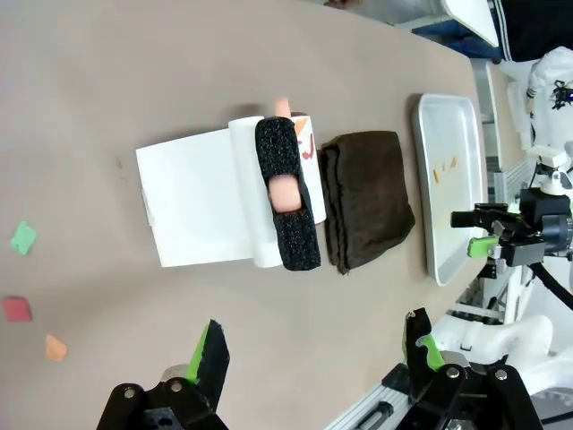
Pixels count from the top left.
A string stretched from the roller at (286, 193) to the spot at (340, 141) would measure 242 mm.
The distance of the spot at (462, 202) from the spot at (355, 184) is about 416 mm.
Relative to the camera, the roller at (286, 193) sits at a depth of 162 mm.
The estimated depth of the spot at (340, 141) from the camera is 380 mm.
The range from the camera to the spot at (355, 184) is 407 mm.
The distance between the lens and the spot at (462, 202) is 676 mm.
